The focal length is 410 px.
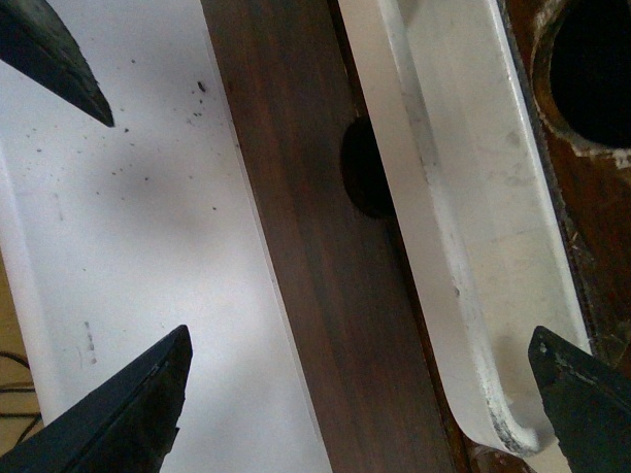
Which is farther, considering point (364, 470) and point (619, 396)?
point (364, 470)

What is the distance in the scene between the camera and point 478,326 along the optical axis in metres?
0.094

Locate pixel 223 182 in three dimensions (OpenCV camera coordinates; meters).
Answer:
(-0.055, -0.032, 0.248)

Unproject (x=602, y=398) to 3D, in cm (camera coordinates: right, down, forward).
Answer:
(5.5, 3.1, 7.6)

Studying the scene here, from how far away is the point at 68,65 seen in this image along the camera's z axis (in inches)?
3.67

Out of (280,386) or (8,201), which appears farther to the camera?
(280,386)

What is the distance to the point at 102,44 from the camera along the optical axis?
0.747 feet

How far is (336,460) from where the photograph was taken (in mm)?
234

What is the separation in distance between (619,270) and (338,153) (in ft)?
0.341

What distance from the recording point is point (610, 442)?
7.5 cm

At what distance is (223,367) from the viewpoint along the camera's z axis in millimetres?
228

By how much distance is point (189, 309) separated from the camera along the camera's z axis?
22.5 centimetres

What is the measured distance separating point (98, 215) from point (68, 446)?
0.172 metres

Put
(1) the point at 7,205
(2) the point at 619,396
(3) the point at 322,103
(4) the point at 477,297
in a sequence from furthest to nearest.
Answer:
(1) the point at 7,205, (3) the point at 322,103, (4) the point at 477,297, (2) the point at 619,396

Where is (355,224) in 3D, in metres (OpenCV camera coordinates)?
(0.016, -0.005, 0.169)

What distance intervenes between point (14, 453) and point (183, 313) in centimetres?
16.5

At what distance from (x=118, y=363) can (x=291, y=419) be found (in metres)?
0.104

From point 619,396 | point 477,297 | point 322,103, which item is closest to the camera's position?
point 619,396

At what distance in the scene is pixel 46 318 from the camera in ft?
0.629

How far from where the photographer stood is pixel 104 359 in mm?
200

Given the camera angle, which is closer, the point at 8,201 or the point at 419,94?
the point at 419,94

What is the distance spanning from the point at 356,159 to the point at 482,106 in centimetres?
6.0
